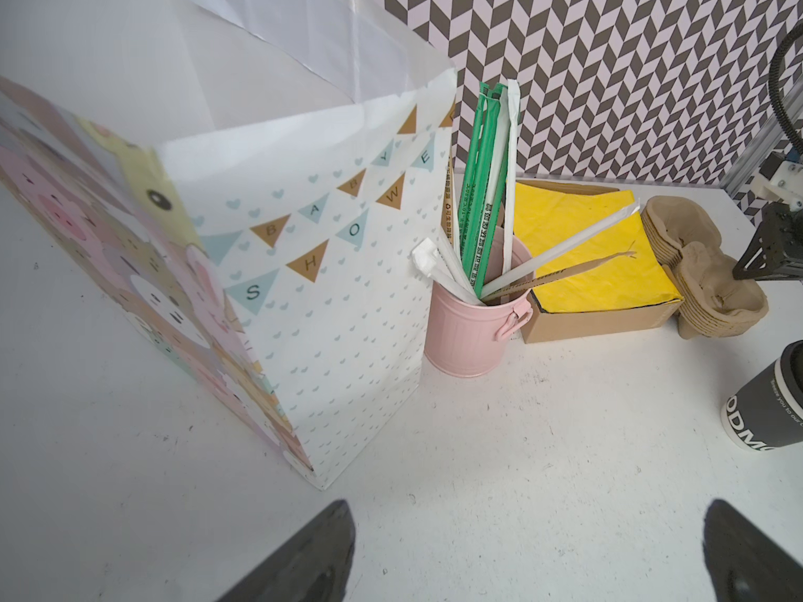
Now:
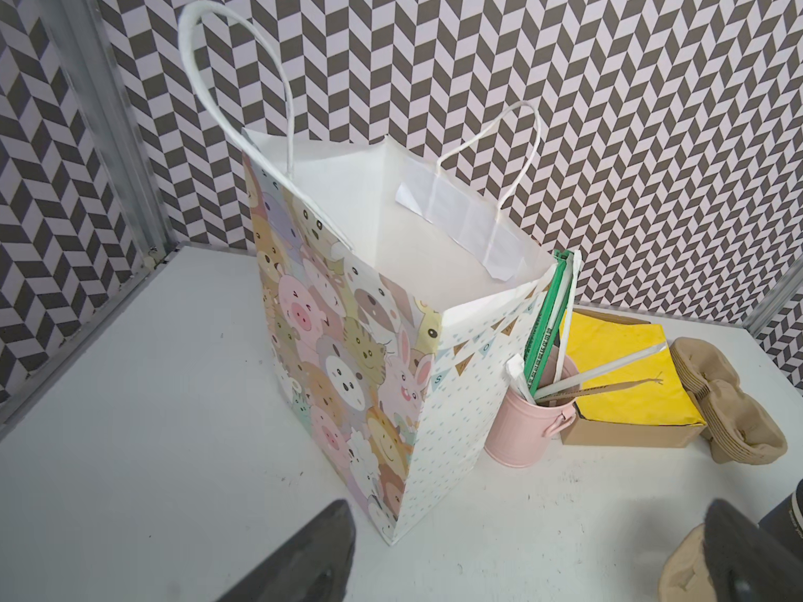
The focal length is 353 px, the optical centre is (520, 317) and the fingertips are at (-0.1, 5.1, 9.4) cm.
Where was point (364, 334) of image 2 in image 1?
[125, 229]
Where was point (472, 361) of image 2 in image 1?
[332, 256]
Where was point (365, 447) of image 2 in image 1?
[243, 393]
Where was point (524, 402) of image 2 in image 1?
[461, 304]
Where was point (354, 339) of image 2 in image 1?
[127, 242]
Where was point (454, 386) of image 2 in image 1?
[310, 299]
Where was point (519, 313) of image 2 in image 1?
[403, 166]
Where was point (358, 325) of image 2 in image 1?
[108, 214]
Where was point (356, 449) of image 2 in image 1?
[238, 394]
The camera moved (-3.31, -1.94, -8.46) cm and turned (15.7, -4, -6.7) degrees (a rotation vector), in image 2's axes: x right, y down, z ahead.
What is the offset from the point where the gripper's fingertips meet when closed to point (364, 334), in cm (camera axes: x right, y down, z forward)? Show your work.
Same point in image 1: (125, 229)
Lens distortion: small
Corrected for the turn = (125, 229) rotated by (-15.7, 4, 6.7) degrees = (197, 291)
Disparity in x = 197 − 364 = -167 px
Pixels from centre = 197 − 520 = -323 px
Depth = (focal length × move right − pixels from centre × move ahead) / disparity = (353 × (-3.31) − (-323) × (-8.46)) / (-167) = (-1168.43 − 2732.58) / (-167) = -3901.01 / (-167) = 23.4 cm
Right of the camera = (x − centre x) × depth / focal length = (364 − 520) × 23.4 / 353 = -10.3 cm
Down from the camera = (y − centre y) × depth / focal length = (334 − 317) × 23.4 / 353 = 1.1 cm
Offset = (right, down, depth) − fingertips = (-10.3, 1.1, 23.4) − (-0.1, 5.1, 9.4) = (-10.2, -4.0, 14.0) cm
Is that point where the fingertips would close? no
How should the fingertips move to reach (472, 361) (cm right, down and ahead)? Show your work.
Same point in image 1: (332, 256)
Lens distortion: small
Corrected for the turn = (332, 256) rotated by (-15.7, 4, 6.7) degrees = (368, 335)
Disparity in x = 368 − 472 = -104 px
Pixels from centre = 368 − 520 = -152 px
Depth = (focal length × move right − pixels from centre × move ahead) / disparity = (353 × (-3.31) − (-152) × (-8.46)) / (-104) = (-1168.43 − 1285.92) / (-104) = -2454.35 / (-104) = 23.6 cm
Right of the camera ≈ -3.2 cm
Down from the camera ≈ 2.8 cm
Offset = (right, down, depth) − fingertips = (-3.2, 2.8, 23.6) − (-0.1, 5.1, 9.4) = (-3.1, -2.3, 14.2) cm
Is that point where the fingertips would close? no
